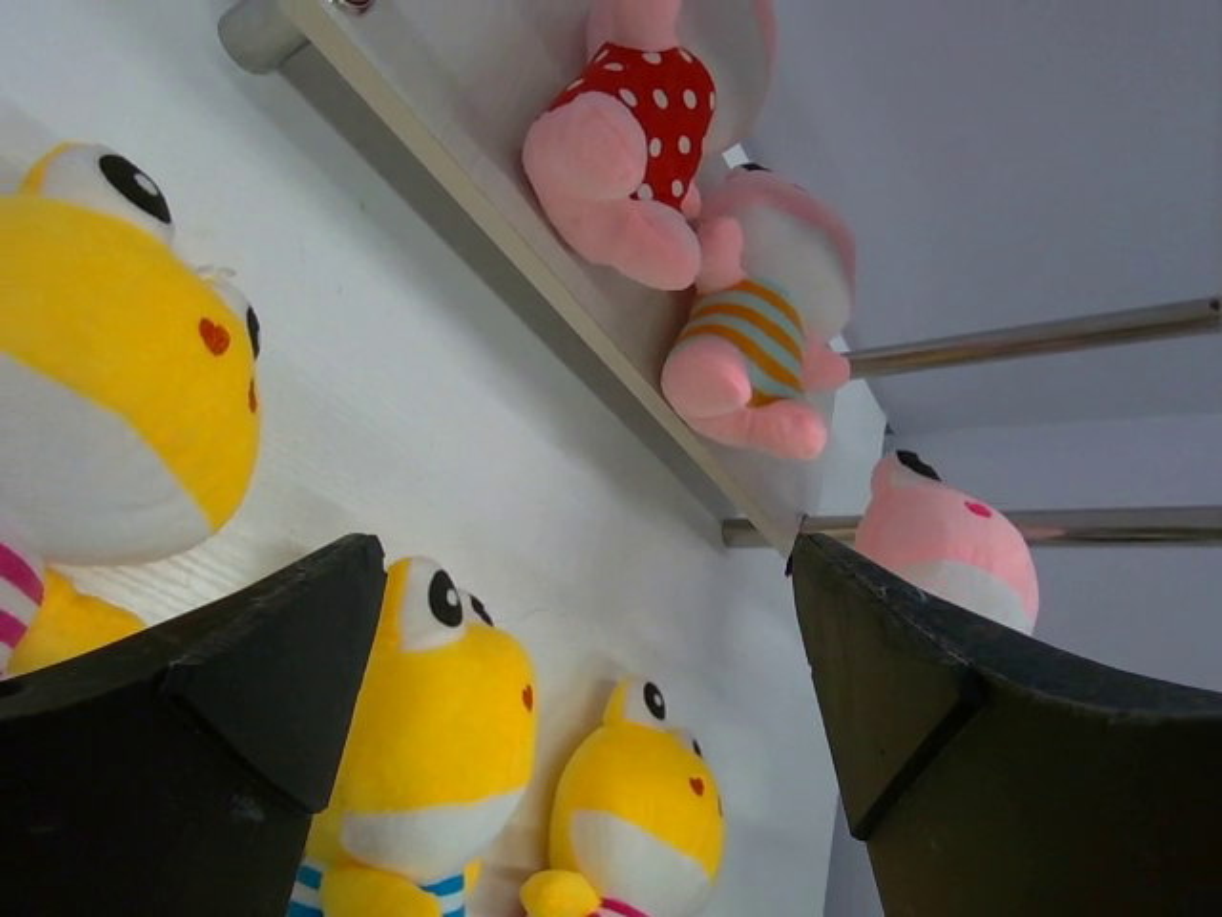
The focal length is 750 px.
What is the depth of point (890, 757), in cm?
10.0
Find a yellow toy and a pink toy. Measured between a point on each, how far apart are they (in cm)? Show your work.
Yellow toy: at (638, 826), depth ≈ 38.2 cm
Pink toy: at (923, 530), depth ≈ 40.4 cm
Difference across the image ≈ 21.6 cm
Depth difference = 40.4 − 38.2 = 2.2 cm
Distance = √(difference across the image² + depth difference²) = √(21.6² + 2.2²) = 21.7 cm
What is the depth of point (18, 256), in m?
0.180
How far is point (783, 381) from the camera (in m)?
0.404
